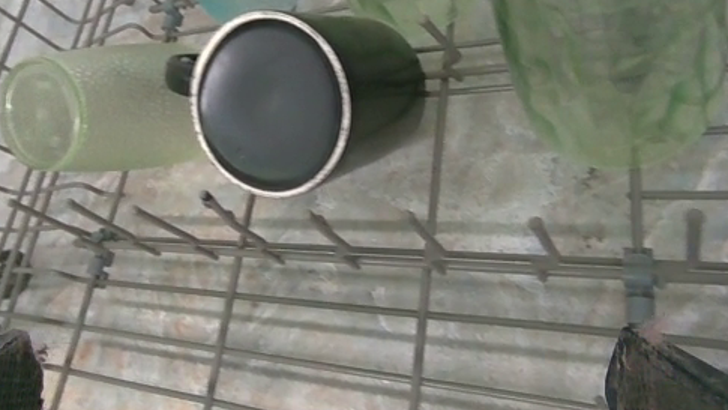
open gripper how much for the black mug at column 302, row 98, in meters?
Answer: 0.075m, roughly.
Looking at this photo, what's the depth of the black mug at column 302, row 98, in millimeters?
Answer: The depth is 242mm.
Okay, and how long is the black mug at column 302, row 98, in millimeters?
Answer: I'd say 111mm.
